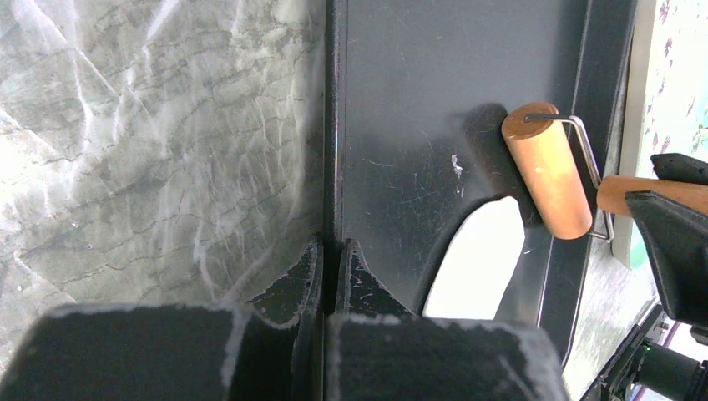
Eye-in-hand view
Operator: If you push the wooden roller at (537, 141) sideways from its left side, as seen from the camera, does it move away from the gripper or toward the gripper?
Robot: Away from the gripper.
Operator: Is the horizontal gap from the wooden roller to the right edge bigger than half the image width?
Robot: No.
